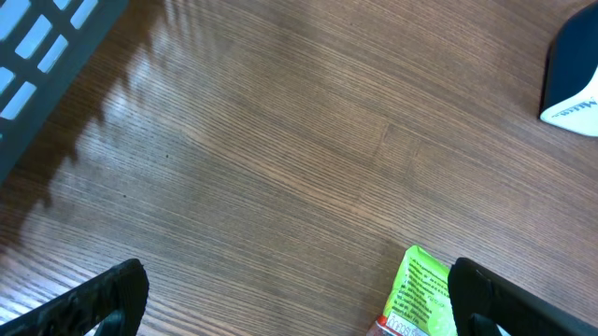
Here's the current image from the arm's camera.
Q1. If the gripper moves 0.2m in the direction it points, is it still short of the packet at (416,315), or not? Answer yes or no.
A1. No

Q2. How far across, left or right, is the packet at (416,315) from the jaws in metres? Use a full sentence.
A2. To line the gripper up with the packet at (416,315), it needs to move 0.096m to the right.

